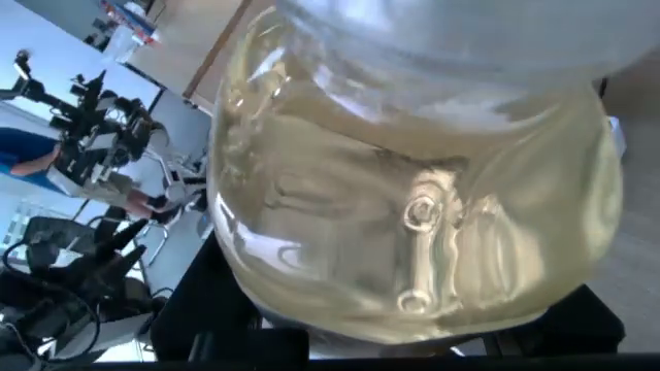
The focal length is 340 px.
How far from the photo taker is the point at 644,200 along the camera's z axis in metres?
0.373

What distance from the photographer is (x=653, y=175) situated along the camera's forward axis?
0.377 meters

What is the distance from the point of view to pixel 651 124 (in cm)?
40.0

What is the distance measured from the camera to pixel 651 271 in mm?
345

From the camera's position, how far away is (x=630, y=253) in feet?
1.185
